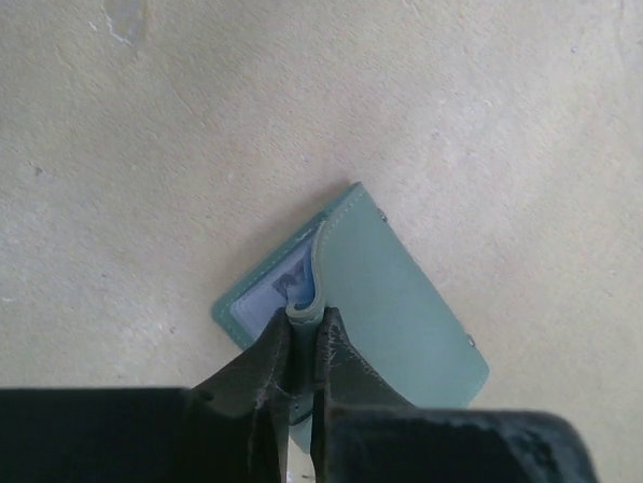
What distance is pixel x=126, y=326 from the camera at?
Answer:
0.159 metres
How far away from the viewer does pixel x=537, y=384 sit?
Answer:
0.207 metres
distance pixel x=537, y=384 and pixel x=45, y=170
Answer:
0.234 metres
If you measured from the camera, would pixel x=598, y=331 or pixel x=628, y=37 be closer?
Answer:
pixel x=628, y=37
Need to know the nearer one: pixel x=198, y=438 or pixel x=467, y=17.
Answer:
pixel x=198, y=438
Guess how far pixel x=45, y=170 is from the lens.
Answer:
0.143 metres
